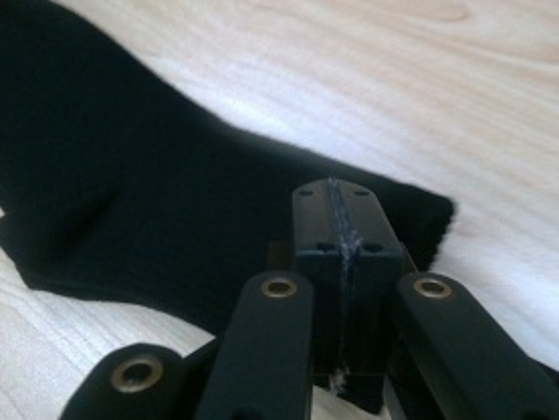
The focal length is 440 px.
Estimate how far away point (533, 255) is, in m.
0.156
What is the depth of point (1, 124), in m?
0.191
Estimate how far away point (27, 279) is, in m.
0.166
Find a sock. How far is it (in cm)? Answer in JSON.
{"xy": [140, 192], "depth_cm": 17.4}
